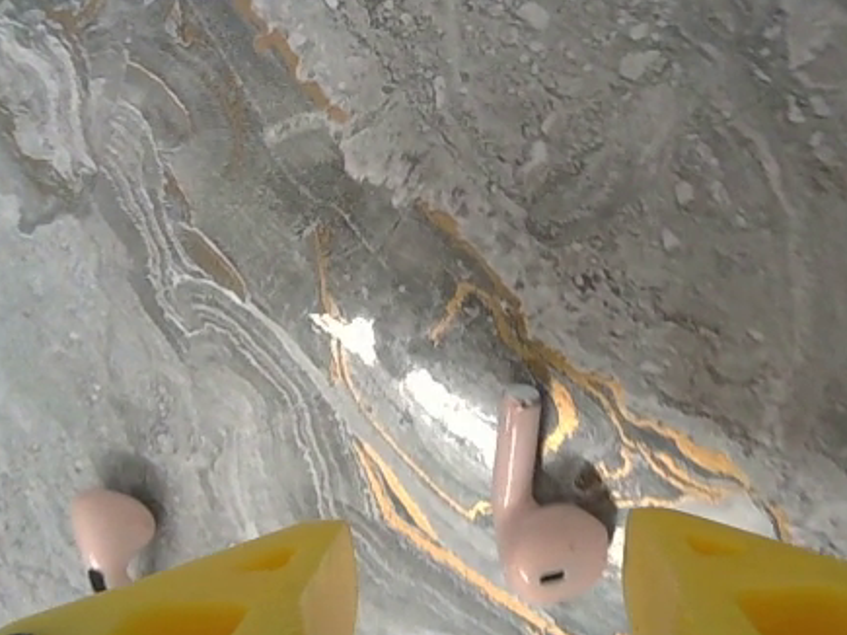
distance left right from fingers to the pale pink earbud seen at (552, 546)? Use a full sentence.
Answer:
Centering the tool tip on the pale pink earbud seen at (552, 546) calls for a sideways translation of 1.0 centimetres right.
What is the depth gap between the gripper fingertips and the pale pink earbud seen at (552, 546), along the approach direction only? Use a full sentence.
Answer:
Measured along the approach axis, the fingertips are short of the pale pink earbud seen at (552, 546) by 1.6 centimetres.
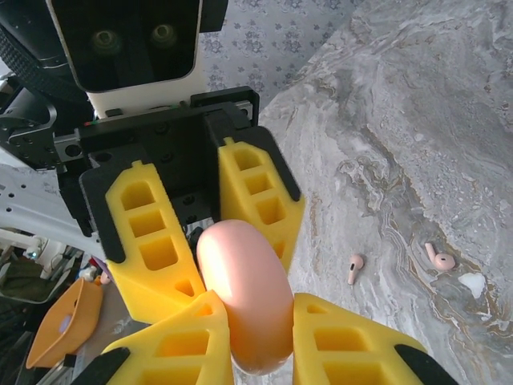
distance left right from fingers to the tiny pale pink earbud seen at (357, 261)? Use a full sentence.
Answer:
Centering the tool tip on the tiny pale pink earbud seen at (357, 261) calls for a sideways translation of 11.0 centimetres right.
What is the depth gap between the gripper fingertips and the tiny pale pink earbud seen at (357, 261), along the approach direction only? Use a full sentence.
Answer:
Measured along the approach axis, the fingertips are short of the tiny pale pink earbud seen at (357, 261) by 21.0 centimetres.
